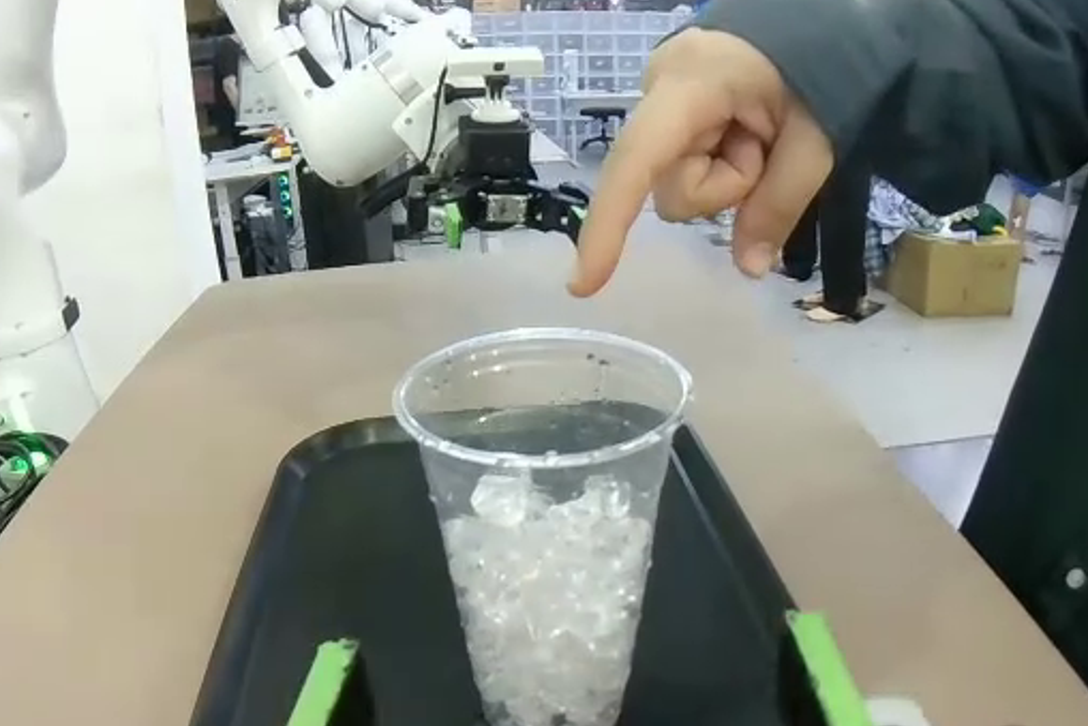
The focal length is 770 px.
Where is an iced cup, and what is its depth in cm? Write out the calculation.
Location: (542, 427)
Endpoints: (478, 689), (556, 329)
Size in pixels = sqrt((556 - 478)^2 + (689 - 329)^2) = 368 px
True size ≈ 13.5 cm
Distance from the camera = focal length * true size / size in pixels = 770 * 13.5 / 368 = 28.2 cm
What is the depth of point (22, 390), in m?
0.687
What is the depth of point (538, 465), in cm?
19.6
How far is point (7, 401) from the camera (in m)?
0.681
